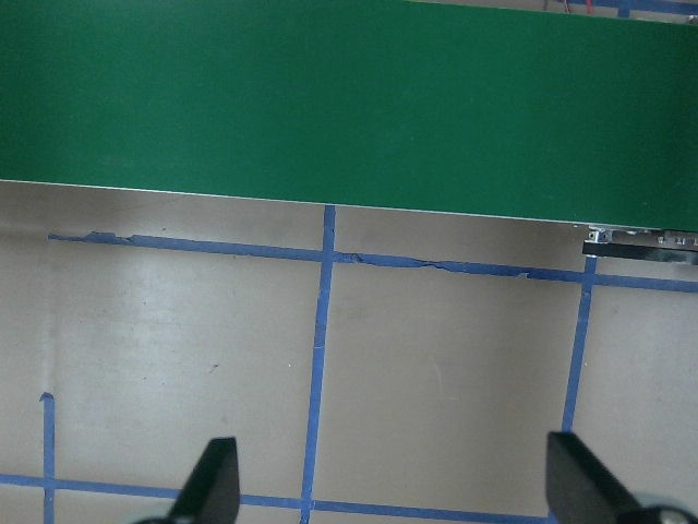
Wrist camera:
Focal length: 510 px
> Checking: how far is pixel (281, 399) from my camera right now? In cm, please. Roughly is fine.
47 centimeters
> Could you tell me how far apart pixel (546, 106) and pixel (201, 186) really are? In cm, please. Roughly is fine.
26 centimeters
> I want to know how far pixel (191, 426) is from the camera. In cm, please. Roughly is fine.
48 centimeters
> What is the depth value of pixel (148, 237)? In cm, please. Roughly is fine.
46 centimeters
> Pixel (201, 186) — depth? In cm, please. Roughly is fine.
38 centimeters
